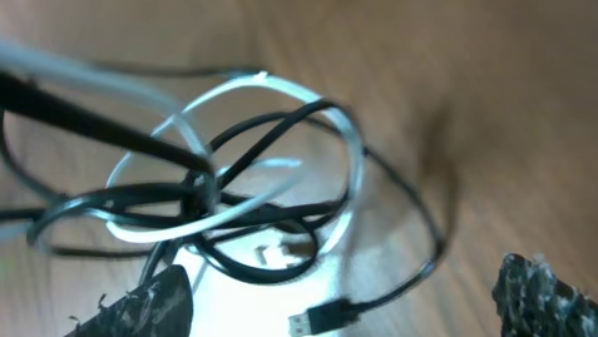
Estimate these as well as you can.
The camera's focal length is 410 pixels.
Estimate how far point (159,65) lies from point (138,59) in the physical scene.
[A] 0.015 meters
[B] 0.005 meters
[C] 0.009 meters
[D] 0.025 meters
[D]
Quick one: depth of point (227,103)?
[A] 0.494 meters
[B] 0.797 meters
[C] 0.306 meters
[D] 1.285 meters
[C]
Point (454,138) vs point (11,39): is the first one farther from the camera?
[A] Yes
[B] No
[B]
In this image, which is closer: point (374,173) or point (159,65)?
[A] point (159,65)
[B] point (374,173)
[B]
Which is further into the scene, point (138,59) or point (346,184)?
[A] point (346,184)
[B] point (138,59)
[B]
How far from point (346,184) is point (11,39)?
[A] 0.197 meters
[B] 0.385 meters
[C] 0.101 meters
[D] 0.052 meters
[B]
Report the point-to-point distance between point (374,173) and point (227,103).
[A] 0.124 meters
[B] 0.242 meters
[A]
